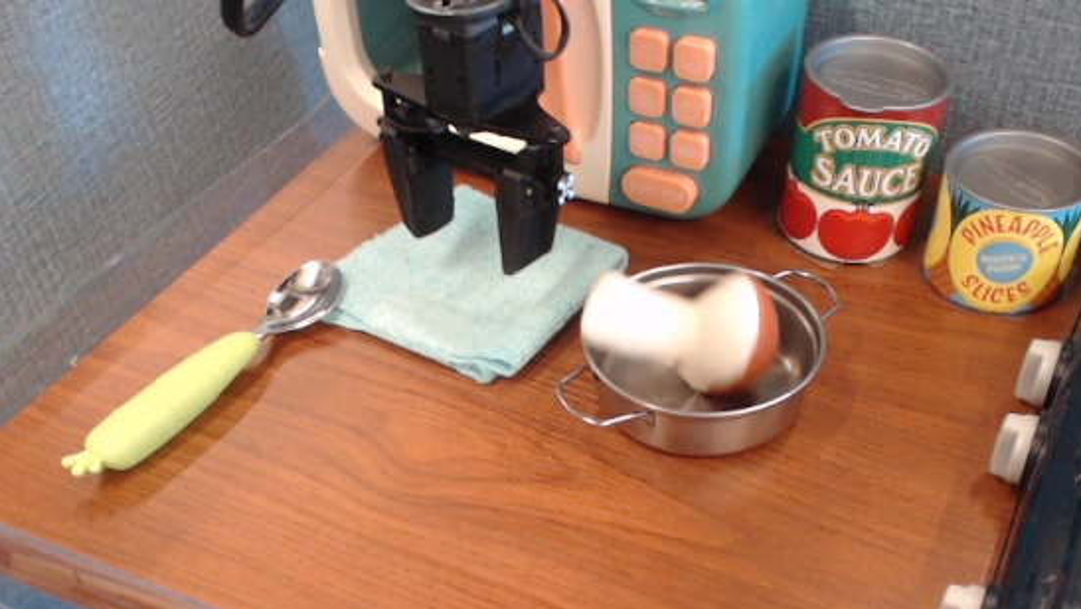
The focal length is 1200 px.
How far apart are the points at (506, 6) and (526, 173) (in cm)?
6.3
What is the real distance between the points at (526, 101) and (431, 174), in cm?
6.3
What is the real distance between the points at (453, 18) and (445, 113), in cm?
4.4
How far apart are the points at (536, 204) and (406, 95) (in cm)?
7.4
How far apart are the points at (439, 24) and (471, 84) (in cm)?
2.5
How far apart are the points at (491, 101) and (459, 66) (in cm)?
2.0
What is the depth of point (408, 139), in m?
0.515
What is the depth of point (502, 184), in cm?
48.8
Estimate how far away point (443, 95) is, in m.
0.486
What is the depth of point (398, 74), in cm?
51.9
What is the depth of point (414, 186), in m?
0.529
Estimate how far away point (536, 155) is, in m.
0.485
